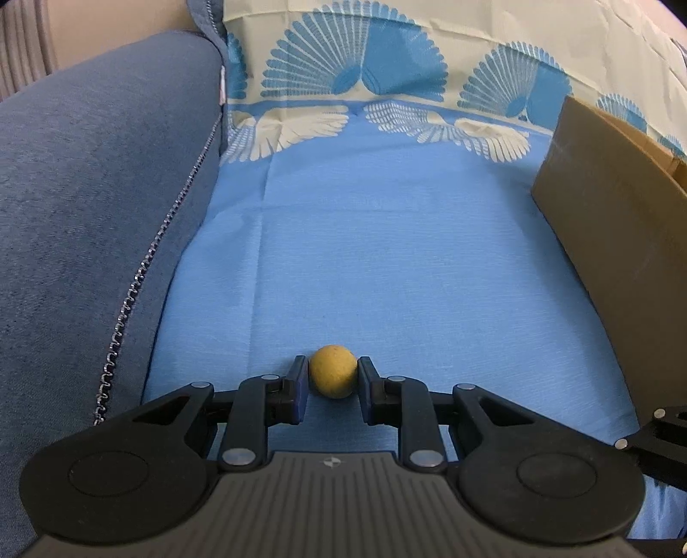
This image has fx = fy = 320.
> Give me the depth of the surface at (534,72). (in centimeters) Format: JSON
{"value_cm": 37.8}
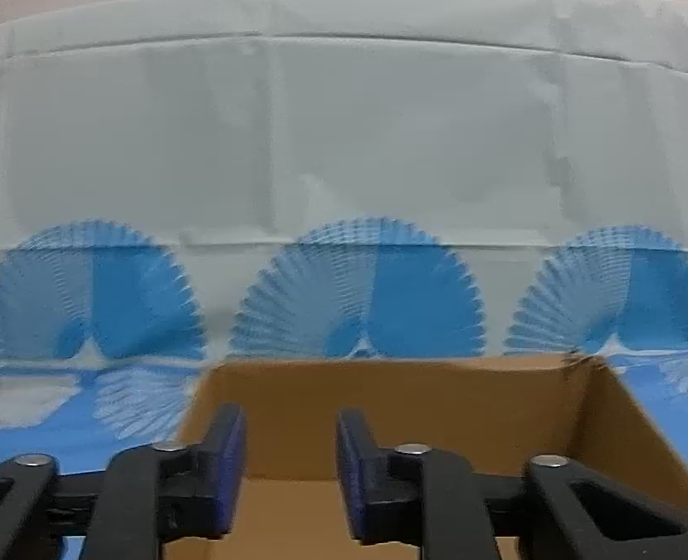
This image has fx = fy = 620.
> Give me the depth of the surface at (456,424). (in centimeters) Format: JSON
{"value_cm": 44.1}
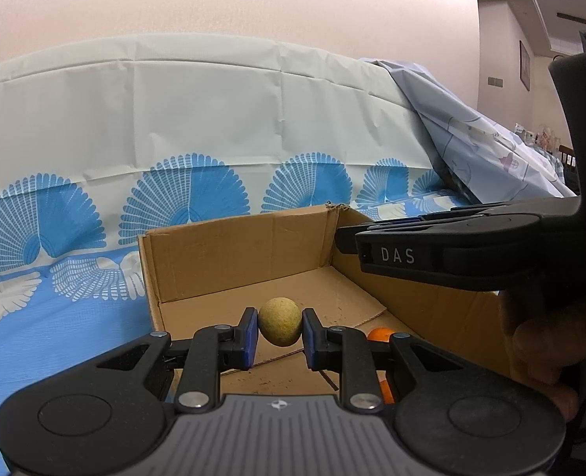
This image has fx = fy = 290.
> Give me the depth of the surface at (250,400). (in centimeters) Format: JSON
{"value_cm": 5.9}
